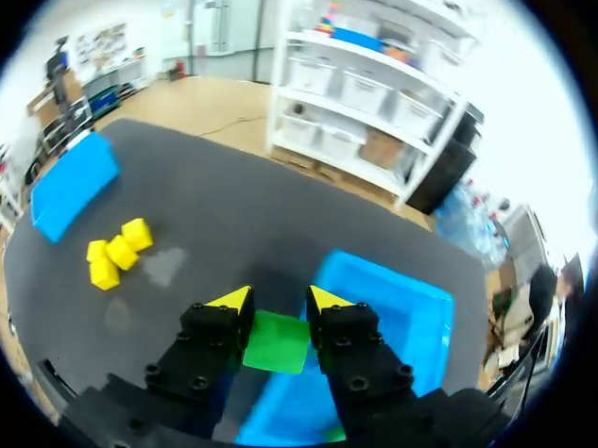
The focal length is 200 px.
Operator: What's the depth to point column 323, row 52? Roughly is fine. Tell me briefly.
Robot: 1.1m, roughly.
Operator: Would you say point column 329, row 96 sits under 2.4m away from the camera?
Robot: yes
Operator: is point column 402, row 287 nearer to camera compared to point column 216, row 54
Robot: yes
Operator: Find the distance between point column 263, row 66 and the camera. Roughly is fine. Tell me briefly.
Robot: 2.3m or so.
